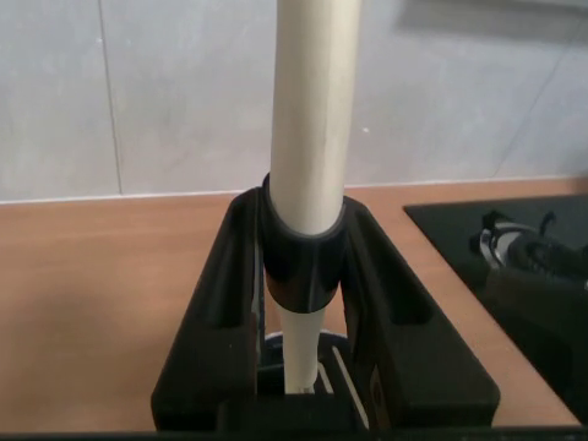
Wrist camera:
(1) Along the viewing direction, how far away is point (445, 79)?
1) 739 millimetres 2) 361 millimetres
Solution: 1
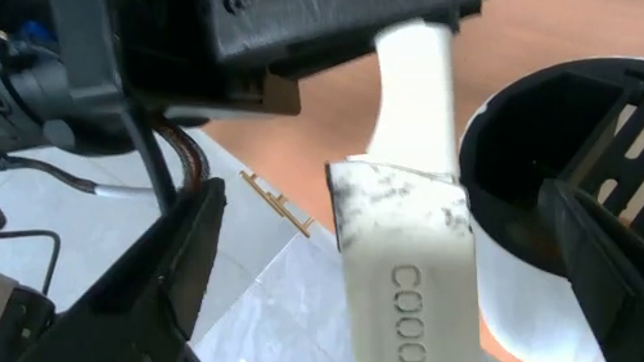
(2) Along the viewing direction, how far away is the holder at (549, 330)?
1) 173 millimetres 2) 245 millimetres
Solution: 2
